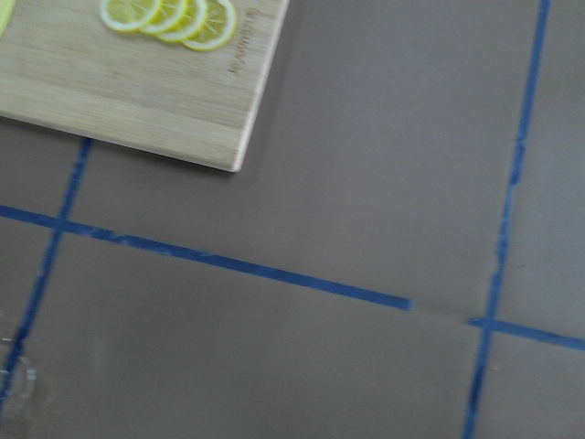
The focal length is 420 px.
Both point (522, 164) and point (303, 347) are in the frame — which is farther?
point (522, 164)

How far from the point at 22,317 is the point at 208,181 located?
20.0 centimetres

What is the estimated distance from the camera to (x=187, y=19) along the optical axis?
0.387 m

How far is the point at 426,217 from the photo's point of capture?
1.288ft

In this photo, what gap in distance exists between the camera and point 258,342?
371 millimetres

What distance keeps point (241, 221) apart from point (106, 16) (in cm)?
22.8

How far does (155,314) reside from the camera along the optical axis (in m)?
0.372

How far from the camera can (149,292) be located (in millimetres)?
375

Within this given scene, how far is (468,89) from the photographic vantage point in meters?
0.413

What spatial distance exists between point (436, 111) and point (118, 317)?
0.350 metres

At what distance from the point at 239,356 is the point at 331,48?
30.3 cm

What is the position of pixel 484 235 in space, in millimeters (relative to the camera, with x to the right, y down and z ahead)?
(177, 16, 392)

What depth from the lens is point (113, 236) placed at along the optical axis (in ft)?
1.249

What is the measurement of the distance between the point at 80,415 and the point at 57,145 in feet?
0.788

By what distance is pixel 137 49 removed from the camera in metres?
0.391

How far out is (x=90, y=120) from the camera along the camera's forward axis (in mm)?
379

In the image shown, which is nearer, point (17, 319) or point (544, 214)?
point (17, 319)

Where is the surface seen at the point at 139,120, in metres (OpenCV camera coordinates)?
(-0.139, -0.088, 0.381)

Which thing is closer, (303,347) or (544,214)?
(303,347)

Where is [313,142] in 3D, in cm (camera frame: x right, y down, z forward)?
(1.8, -7.2, 40.0)

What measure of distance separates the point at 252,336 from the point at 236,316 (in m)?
0.022
